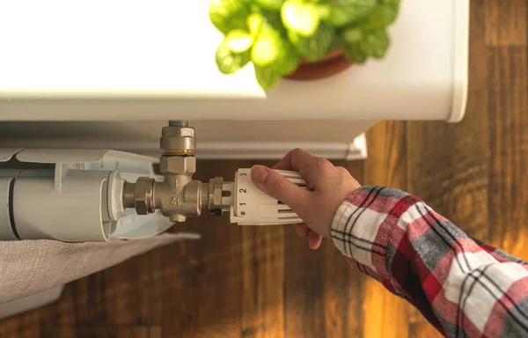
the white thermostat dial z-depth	56 cm.
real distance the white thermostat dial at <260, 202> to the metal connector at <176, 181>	8 cm.
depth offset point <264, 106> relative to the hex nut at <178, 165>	-12 cm.
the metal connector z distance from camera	58 cm.
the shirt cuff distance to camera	54 cm.
